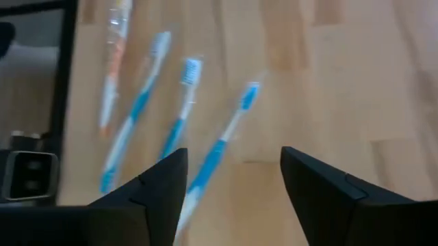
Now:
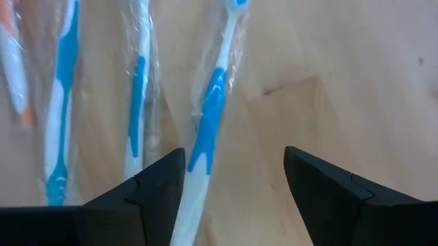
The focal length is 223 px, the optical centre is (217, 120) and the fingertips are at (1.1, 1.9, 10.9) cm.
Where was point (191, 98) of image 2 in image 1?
[201, 153]
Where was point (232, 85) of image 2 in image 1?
[227, 152]
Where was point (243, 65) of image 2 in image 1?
[236, 143]
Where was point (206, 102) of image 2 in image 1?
[208, 157]
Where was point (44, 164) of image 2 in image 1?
[106, 162]
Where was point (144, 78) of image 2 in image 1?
[178, 131]
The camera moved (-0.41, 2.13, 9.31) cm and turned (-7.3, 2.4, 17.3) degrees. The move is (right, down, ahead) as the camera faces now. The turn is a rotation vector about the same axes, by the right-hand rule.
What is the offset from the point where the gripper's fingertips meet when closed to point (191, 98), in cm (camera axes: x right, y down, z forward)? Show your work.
In image 1: (201, 153)
Lens distortion: small
Corrected for the turn = (201, 153) rotated by (7.3, -2.4, -17.3) degrees = (198, 129)
Disparity in y = 129 − 98 = 31 px
Pixels from centre = 129 − 120 = 9 px
Depth = (focal length × move down − pixels from centre × move ahead) / disparity = (223 × 2.13 − 9 × 9.31) / 31 = (474.99 − 83.79) / 31 = 391.2 / 31 = 12.6 cm
Right of the camera = (x − centre x) × depth / focal length = (191 − 217) × 12.6 / 223 = -1.5 cm
Down from the camera = (y − centre y) × depth / focal length = (98 − 120) × 12.6 / 223 = -1.2 cm
Offset = (right, down, depth) − fingertips = (-1.5, -1.2, 12.6) − (1.1, 1.9, 10.9) = (-2.6, -3.1, 1.7) cm
Would the fingertips close on that exact spot? no
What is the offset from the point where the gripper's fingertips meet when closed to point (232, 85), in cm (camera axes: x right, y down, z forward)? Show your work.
In image 1: (227, 152)
Lens distortion: small
Corrected for the turn = (227, 152) rotated by (7.3, -2.4, -17.3) degrees = (222, 121)
Disparity in y = 121 − 85 = 36 px
Pixels from centre = 121 − 120 = 1 px
Depth = (focal length × move down − pixels from centre × move ahead) / disparity = (223 × 2.13 − 1 × 9.31) / 36 = (474.99 − 9.31) / 36 = 465.68 / 36 = 12.9 cm
Right of the camera = (x − centre x) × depth / focal length = (232 − 217) × 12.9 / 223 = 0.9 cm
Down from the camera = (y − centre y) × depth / focal length = (85 − 120) × 12.9 / 223 = -2.0 cm
Offset = (right, down, depth) − fingertips = (0.9, -2.0, 12.9) − (1.1, 1.9, 10.9) = (-0.2, -3.9, 2.0) cm
Would the fingertips close on that exact spot? no
